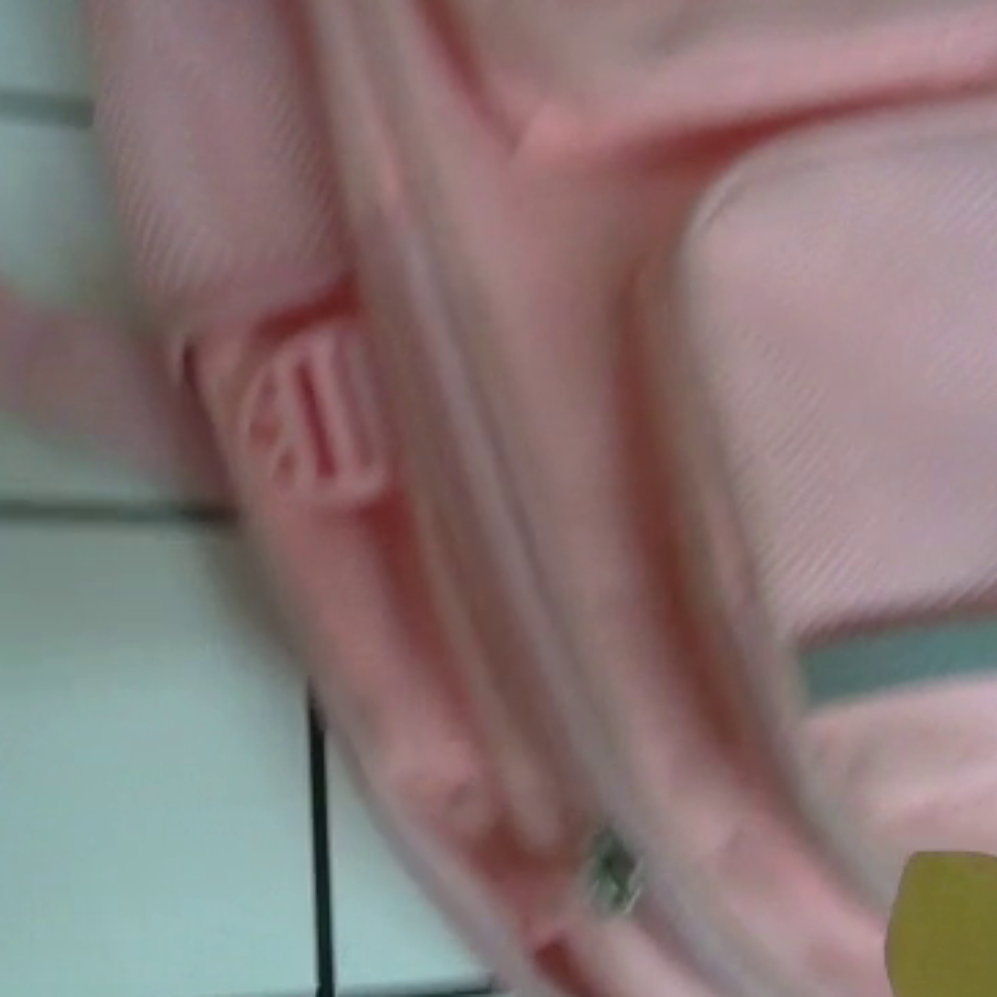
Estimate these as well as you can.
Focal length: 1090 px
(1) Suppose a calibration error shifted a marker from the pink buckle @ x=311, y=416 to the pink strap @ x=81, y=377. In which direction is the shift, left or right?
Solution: left
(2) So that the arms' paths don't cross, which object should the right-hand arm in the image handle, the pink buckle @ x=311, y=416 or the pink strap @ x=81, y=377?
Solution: the pink buckle
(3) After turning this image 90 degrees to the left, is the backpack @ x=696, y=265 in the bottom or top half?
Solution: top
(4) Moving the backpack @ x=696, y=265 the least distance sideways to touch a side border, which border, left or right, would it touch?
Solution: right
